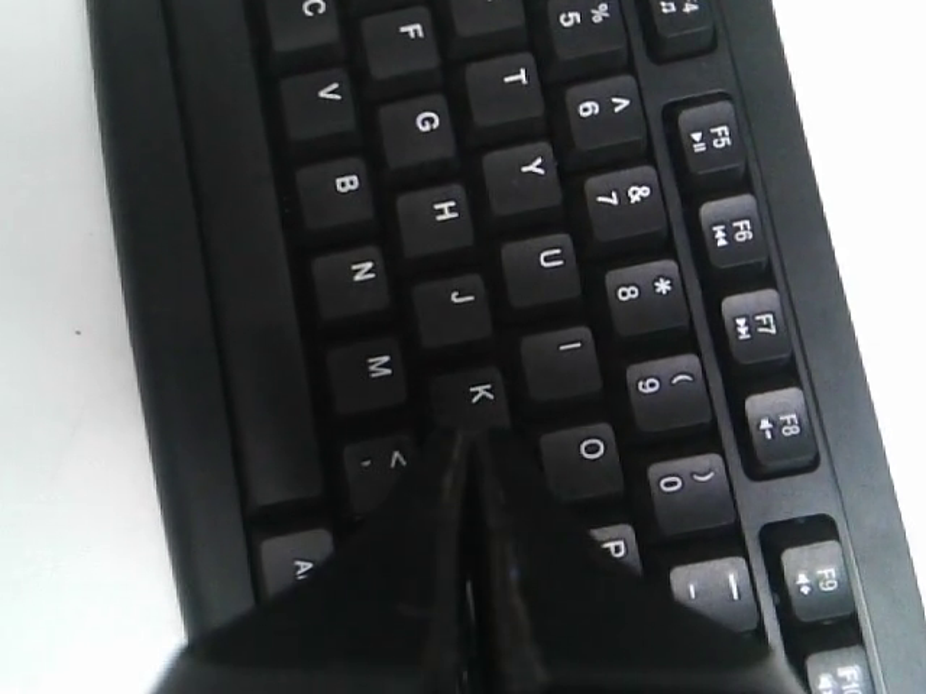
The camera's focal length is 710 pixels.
Which horizontal and vertical shift centers the end effector on the keyboard near (x=407, y=217)? (Unit: cm) Format: JSON Use signs: + is left and up. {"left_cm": 1.2, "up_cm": 4.3}
Compute the distance along the gripper's forward axis from the finger tips to the keyboard near (x=407, y=217). (Unit: cm) Format: JSON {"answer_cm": 4.1}
